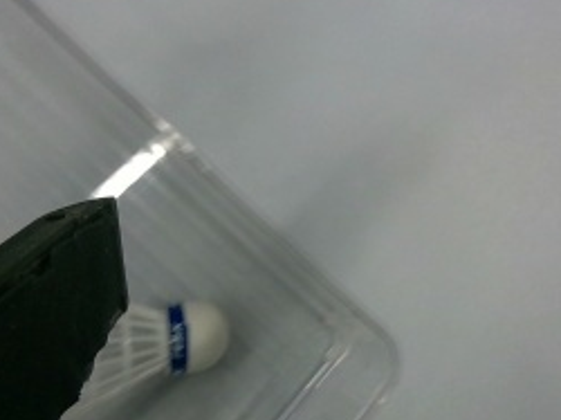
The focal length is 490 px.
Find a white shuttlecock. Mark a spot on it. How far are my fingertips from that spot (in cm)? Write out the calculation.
Where the fingertips would meet: at (360, 232), depth ≈ 11.4 cm
White shuttlecock: at (169, 340), depth ≈ 18.5 cm
Forward = object depth - fingertip depth = 18.5 - 11.4 = 7.1 cm
Right of the fingertips ≈ -6.6 cm
Down from the fingertips ≈ 4.6 cm
Distance = sqrt(forward^2 + right^2 + down^2) = sqrt(7.1^2 + (-6.6)^2 + 4.6^2) = 10.7 cm
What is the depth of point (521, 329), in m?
0.215
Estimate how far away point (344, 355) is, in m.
0.203
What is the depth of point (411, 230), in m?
0.217
